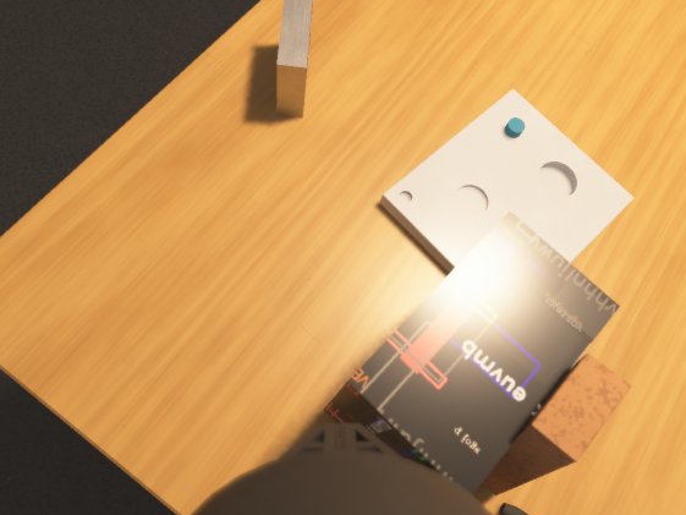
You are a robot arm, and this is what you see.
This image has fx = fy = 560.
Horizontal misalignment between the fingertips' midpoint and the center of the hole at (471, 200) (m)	0.210
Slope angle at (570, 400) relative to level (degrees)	11
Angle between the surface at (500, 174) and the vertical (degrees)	90
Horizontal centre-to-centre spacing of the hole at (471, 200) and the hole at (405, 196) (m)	0.049
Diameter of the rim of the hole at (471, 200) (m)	0.025
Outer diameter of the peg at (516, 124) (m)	0.013
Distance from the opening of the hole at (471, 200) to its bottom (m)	0.003
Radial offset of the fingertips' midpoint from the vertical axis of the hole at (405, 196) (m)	0.187
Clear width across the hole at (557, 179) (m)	0.030
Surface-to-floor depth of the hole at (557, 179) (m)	0.008
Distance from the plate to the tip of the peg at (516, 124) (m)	0.008
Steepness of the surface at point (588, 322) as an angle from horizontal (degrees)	0
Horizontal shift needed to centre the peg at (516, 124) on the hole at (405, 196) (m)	0.106
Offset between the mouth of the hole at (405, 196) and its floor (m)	0.004
